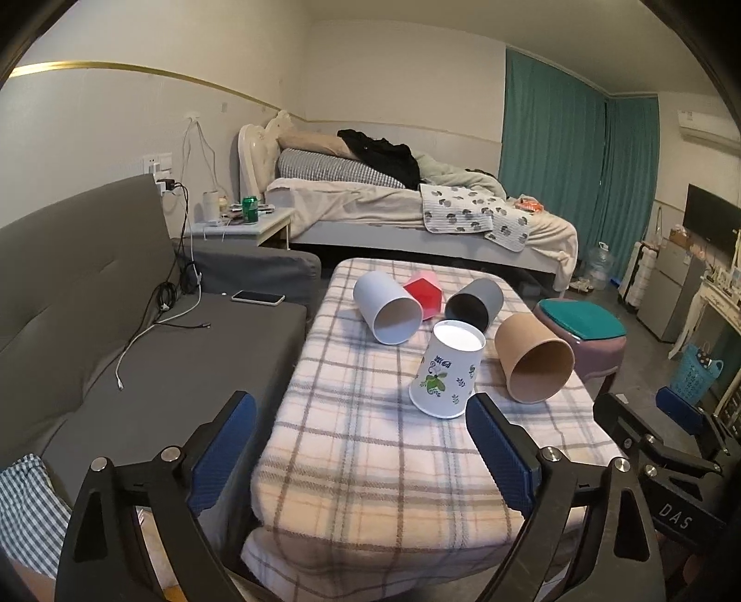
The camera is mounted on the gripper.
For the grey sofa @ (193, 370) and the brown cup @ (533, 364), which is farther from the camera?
grey sofa
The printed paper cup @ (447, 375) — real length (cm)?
10.2
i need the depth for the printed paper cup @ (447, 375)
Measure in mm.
253
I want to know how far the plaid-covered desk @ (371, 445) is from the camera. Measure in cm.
24.1
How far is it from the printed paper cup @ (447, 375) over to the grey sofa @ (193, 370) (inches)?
22.3
